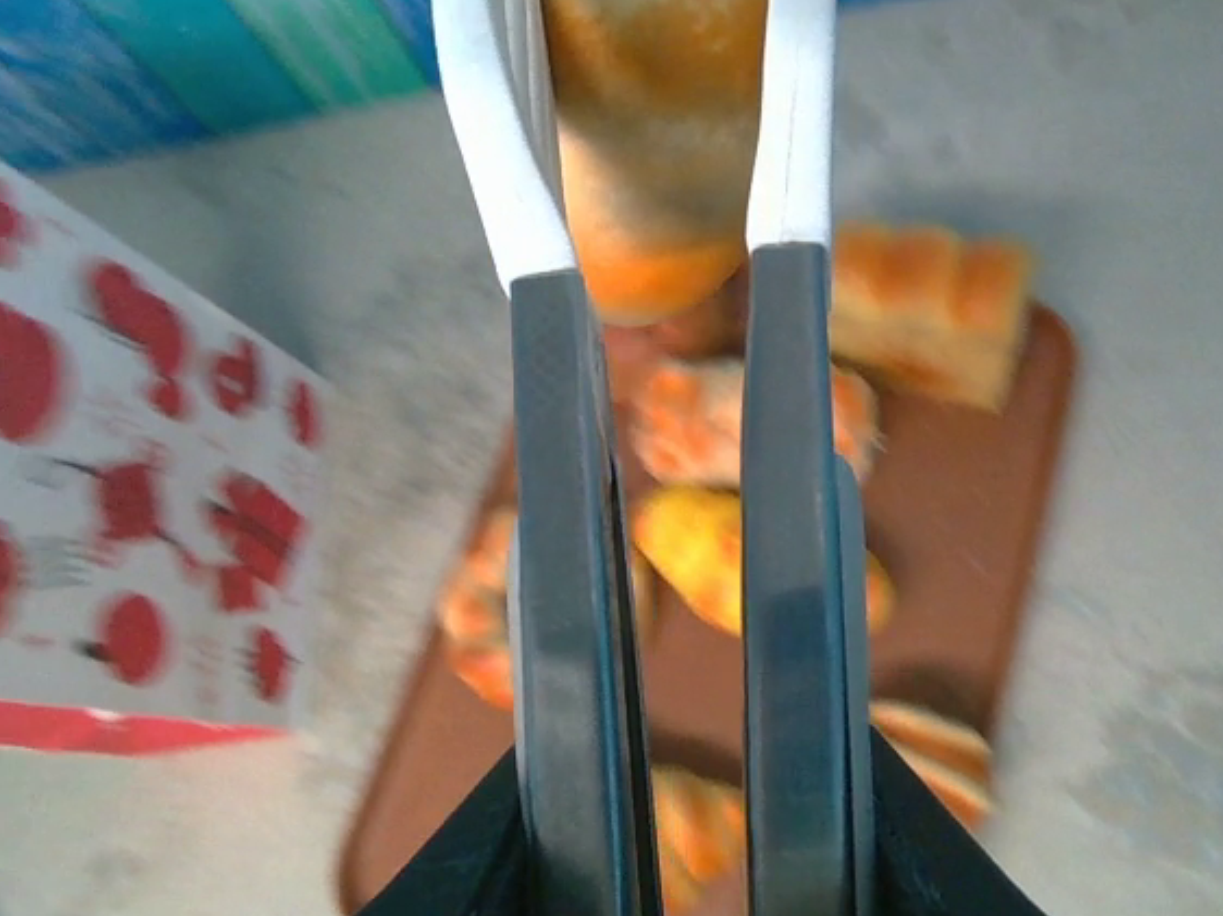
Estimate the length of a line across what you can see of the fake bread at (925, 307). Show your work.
Real size ≈ 7.8 cm
Opposite edges: (910, 390), (941, 229)
Apparent size = √((941 - 910)² + (390 - 229)²) = 164 px
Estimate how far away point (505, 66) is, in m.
0.089
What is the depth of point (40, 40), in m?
0.574
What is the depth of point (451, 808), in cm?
40.4
